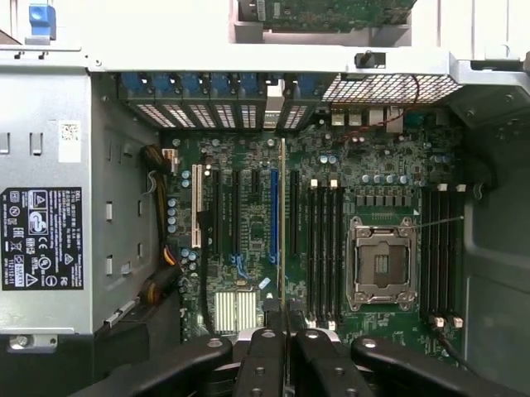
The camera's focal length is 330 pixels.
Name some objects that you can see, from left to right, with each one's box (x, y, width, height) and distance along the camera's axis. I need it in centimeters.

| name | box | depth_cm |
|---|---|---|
| blue plastic clip | [29, 4, 27, 37] | 20.0 |
| blue plastic clip | [120, 72, 24, 20] | 22.5 |
| blue plastic clip | [152, 73, 20, 20] | 22.5 |
| green circuit board | [162, 113, 299, 245] | 34.9 |
| blue plastic clip | [180, 73, 20, 20] | 22.6 |
| blue plastic clip | [210, 73, 20, 21] | 22.6 |
| blue plastic clip | [240, 73, 18, 22] | 22.6 |
| green circuit board | [257, 0, 159, 32] | 31.6 |
| blue plastic clip | [297, 74, 23, 23] | 22.7 |
| silver CPU socket | [346, 217, 71, 94] | 35.1 |

